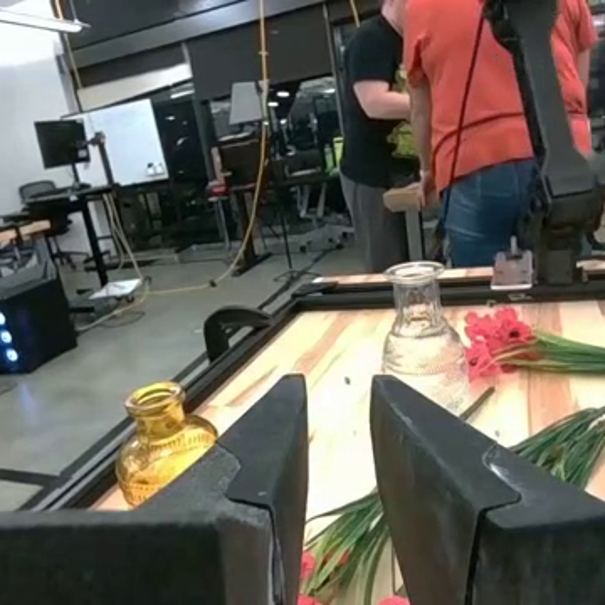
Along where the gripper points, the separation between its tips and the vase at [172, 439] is 18.0 centimeters.
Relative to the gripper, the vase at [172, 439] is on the left.
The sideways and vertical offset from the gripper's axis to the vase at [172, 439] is 7.9 centimeters left and 12.8 centimeters down.
